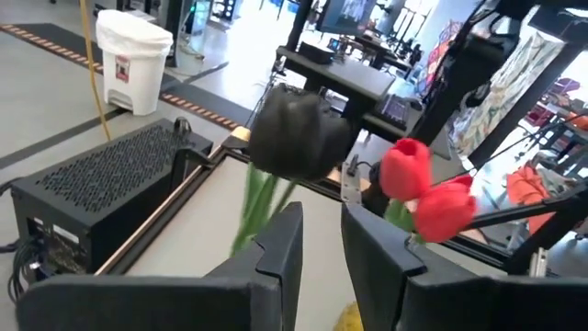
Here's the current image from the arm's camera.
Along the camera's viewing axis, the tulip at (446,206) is 0.18 metres out.
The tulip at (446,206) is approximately 0.04 metres in width.
